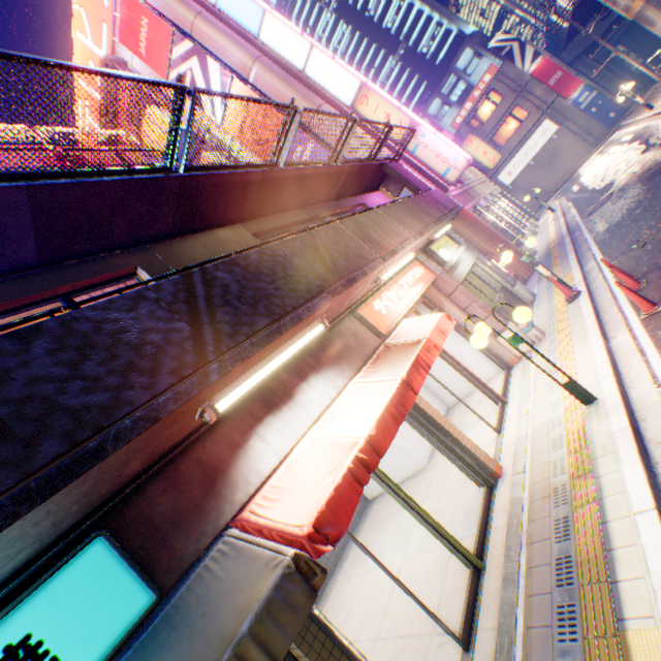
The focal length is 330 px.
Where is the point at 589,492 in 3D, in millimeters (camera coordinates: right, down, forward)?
(3354, 2096, 4285)

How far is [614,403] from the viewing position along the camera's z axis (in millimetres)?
5070

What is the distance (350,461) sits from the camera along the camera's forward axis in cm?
345

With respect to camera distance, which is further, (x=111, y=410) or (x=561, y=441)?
(x=561, y=441)

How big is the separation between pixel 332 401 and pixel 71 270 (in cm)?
411

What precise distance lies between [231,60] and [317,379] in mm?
21058

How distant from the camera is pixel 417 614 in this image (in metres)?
5.27

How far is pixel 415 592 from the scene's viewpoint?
225 inches

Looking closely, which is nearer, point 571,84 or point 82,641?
point 82,641

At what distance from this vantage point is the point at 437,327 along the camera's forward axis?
617 centimetres

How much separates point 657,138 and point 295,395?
2128cm

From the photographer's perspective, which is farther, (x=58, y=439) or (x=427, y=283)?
(x=427, y=283)

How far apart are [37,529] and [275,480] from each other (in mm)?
2001

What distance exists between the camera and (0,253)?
3.87 m

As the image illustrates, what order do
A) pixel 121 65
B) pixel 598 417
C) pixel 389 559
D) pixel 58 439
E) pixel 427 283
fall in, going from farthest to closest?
pixel 121 65, pixel 427 283, pixel 389 559, pixel 598 417, pixel 58 439

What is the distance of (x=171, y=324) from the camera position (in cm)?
314

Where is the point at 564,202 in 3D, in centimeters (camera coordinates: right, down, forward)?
(1676, -914, 2367)

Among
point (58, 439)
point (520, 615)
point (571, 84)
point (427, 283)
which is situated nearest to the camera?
point (58, 439)

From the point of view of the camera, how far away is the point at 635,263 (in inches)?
324

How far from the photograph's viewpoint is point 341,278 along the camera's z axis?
5113mm

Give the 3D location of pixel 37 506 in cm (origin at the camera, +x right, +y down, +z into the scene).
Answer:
(-172, 103, 194)

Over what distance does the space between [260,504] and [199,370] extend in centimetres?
154

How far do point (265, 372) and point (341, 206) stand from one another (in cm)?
811
